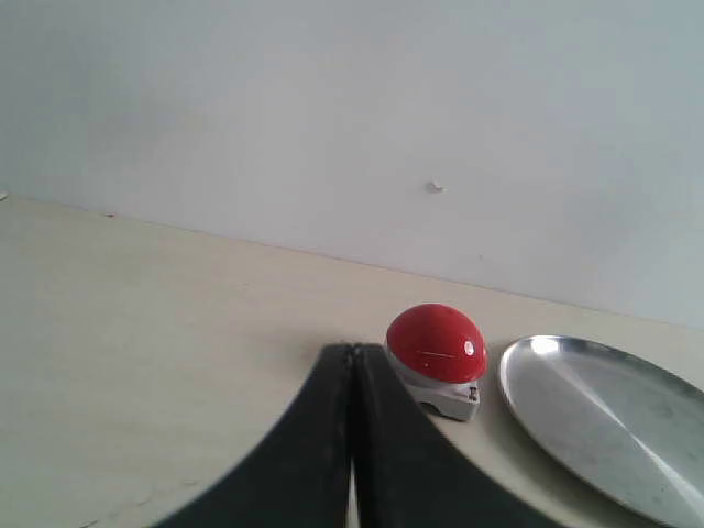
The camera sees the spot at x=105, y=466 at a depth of 0.342 m.
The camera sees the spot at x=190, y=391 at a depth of 0.421 m.
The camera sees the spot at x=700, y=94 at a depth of 0.571 m.
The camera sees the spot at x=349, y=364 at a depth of 0.103 m.
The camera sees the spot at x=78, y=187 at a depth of 0.636 m.
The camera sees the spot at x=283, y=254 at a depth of 0.672 m.
